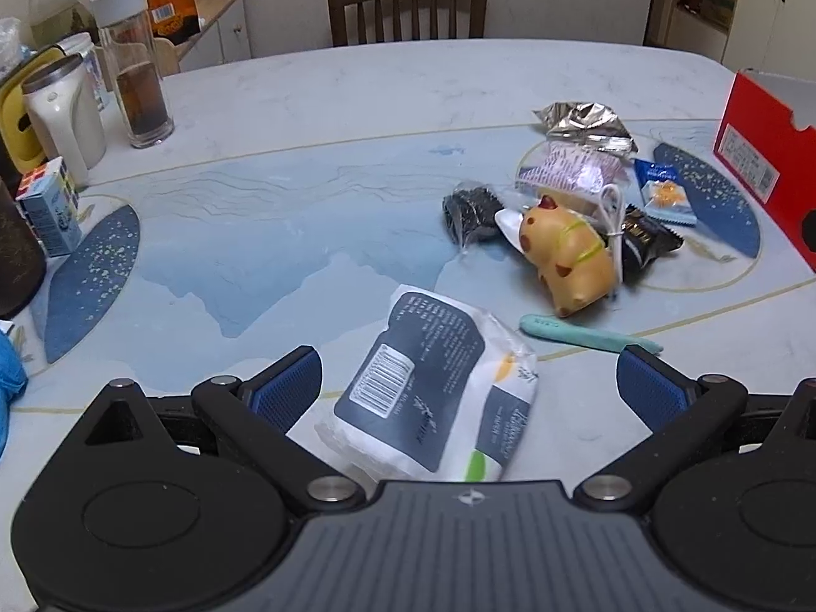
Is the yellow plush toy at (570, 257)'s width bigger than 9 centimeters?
No

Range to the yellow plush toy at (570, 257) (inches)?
11.3 inches

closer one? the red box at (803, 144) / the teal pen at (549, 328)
The teal pen

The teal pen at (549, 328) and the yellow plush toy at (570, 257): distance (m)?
0.047 meters

